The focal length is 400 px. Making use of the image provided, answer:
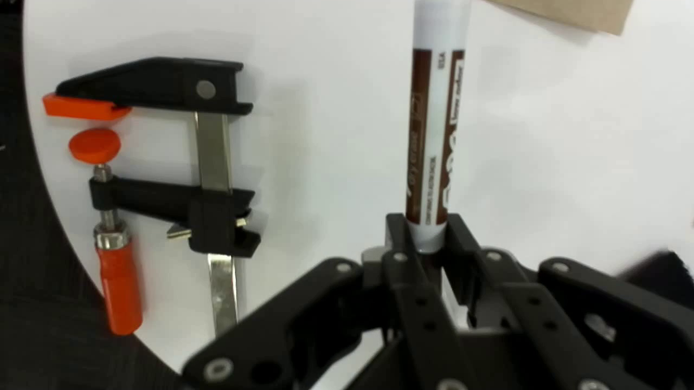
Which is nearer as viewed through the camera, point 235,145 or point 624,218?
point 235,145

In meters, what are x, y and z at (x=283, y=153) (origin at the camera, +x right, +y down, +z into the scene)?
(-0.041, -0.026, 0.243)

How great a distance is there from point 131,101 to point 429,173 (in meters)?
0.167

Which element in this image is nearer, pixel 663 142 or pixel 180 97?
pixel 180 97

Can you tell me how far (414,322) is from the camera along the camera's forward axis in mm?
90

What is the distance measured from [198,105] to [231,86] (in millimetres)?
20

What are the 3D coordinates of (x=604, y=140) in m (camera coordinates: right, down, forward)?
(0.154, -0.034, 0.241)

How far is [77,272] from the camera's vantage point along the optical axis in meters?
1.159

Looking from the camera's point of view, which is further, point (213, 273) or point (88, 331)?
point (88, 331)

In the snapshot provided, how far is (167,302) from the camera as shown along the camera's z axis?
0.976 ft

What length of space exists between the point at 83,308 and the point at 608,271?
1.404m

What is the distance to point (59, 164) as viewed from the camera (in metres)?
0.247

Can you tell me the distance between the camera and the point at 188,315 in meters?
0.303

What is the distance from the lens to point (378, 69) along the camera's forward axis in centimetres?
22.0

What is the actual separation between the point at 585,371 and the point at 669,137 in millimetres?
235

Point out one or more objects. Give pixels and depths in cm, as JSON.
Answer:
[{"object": "marker", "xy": [436, 135], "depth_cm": 13.0}]

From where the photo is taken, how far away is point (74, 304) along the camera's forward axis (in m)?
1.215

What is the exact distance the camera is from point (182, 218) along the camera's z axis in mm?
244
